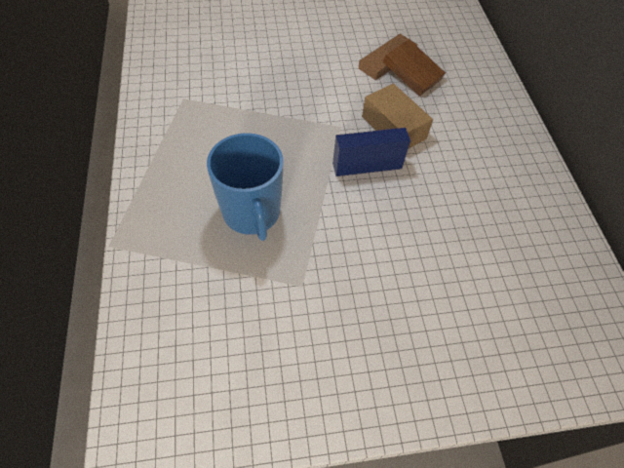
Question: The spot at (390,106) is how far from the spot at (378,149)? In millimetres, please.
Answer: 97 millimetres

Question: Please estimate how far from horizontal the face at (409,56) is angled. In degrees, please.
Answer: 13°

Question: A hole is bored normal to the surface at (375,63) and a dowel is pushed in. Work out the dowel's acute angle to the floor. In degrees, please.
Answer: 89°

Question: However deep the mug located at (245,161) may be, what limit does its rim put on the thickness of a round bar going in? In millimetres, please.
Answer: 85 millimetres

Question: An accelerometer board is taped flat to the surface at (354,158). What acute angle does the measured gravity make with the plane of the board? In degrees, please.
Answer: 0°

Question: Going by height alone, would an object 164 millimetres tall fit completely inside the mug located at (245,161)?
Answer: nope

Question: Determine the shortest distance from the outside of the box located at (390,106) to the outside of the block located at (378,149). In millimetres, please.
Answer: 5 millimetres

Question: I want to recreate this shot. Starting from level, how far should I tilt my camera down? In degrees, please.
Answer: 58°

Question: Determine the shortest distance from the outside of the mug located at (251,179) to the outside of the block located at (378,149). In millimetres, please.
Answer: 92 millimetres

